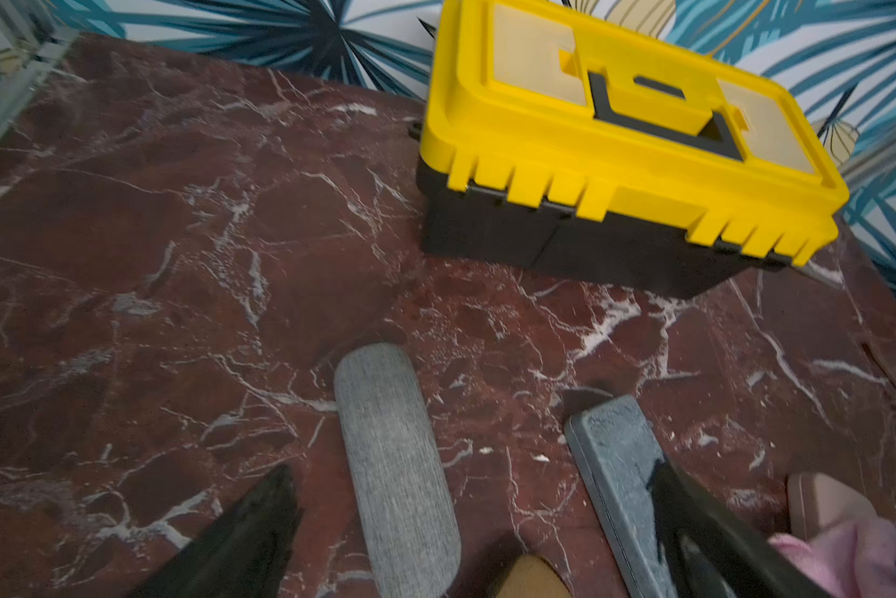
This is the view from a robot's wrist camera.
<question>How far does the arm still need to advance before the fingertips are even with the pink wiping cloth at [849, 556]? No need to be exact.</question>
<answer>That'd be 103 millimetres.</answer>
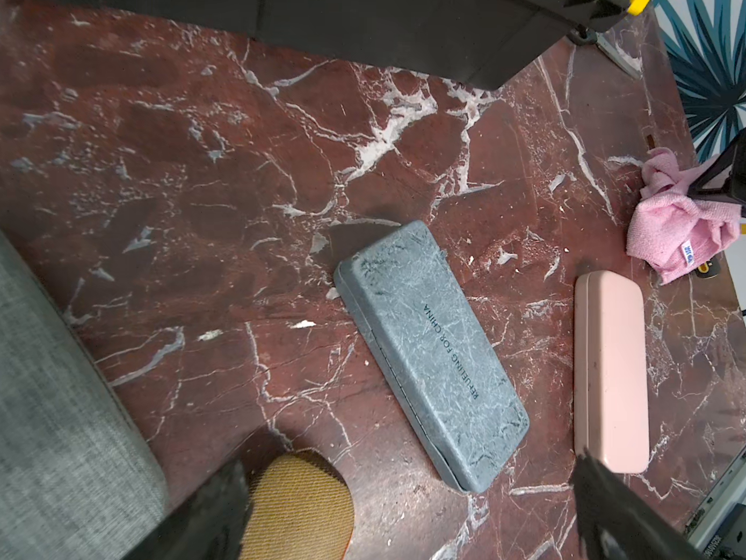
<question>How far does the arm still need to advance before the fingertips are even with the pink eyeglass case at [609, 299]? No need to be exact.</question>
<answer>That'd be 224 millimetres.</answer>
